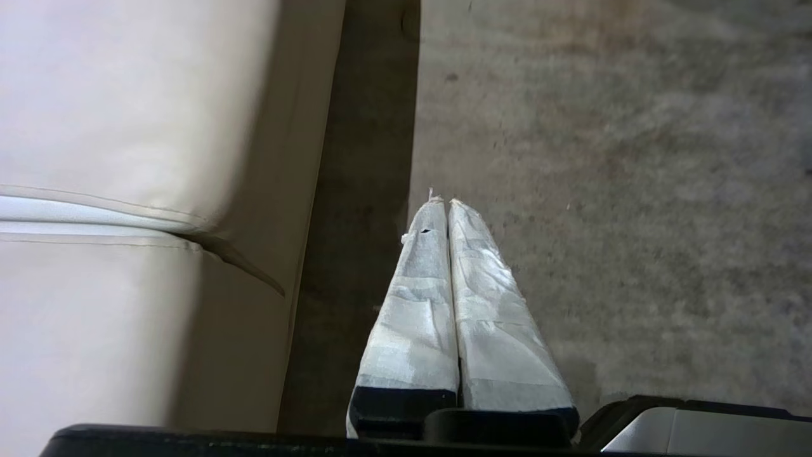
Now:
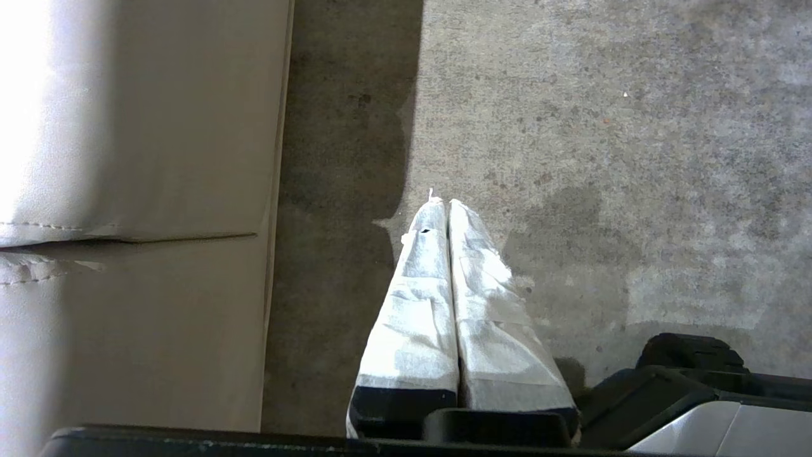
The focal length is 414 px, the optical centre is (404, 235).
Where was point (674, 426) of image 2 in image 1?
[627, 432]
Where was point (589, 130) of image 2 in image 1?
[544, 233]
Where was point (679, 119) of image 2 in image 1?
[612, 224]
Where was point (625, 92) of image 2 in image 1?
[568, 206]
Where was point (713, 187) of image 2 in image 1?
[648, 275]
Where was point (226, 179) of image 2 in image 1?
[279, 236]
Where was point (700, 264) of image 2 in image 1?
[652, 339]
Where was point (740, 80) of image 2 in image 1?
[650, 197]
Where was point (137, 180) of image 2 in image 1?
[246, 208]
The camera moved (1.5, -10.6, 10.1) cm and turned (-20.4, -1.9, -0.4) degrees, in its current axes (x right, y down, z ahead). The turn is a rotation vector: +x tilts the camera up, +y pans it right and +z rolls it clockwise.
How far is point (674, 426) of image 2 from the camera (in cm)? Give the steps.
In image 1: (627, 432)
Lens distortion: small
With the camera's turn undone = (627, 432) rotated by (20.4, 1.9, 0.4) degrees = (622, 275)
Parallax in y = 275 - 426 = -151 px
Pixels from centre = 275 - 235 = 40 px
Depth = (focal length · move down - pixels from centre · move ahead) / parallax = (414 · (-10.6) - 40 · 10.1) / (-151) = (-4388.4 - 404) / (-151) = -4792.4 / (-151) = 31.7 cm
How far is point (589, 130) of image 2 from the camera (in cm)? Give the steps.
In image 1: (544, 233)
Lens distortion: small
With the camera's turn undone = (544, 233) rotated by (20.4, 1.9, 0.4) degrees = (570, 79)
Parallax in y = 79 - 130 = -51 px
Pixels from centre = 79 - 235 = -156 px
Depth = (focal length · move down - pixels from centre · move ahead) / parallax = (414 · (-10.6) - (-156) · 10.1) / (-51) = (-4388.4 - (-1575.6)) / (-51) = -2812.8 / (-51) = 55.2 cm
